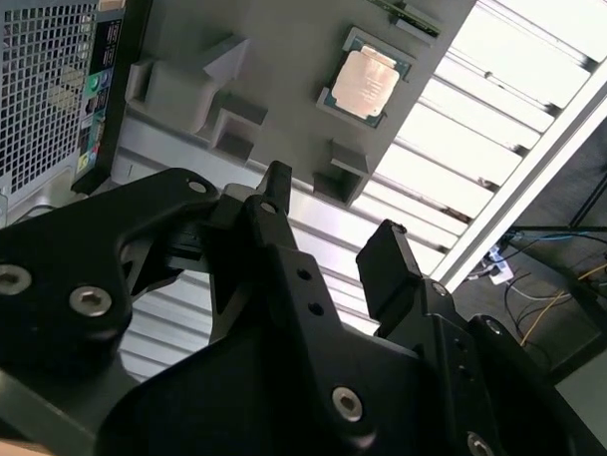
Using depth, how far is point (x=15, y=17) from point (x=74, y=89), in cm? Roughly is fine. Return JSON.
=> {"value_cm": 8}
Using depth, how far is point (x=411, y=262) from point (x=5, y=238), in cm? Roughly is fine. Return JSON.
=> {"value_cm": 11}
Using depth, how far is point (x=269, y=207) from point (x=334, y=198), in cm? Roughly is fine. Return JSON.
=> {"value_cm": 22}
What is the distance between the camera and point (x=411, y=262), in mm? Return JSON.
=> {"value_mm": 134}
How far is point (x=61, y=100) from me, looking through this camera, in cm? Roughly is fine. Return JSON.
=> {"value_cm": 26}
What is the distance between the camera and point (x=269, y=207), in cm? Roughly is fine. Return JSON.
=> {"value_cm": 12}
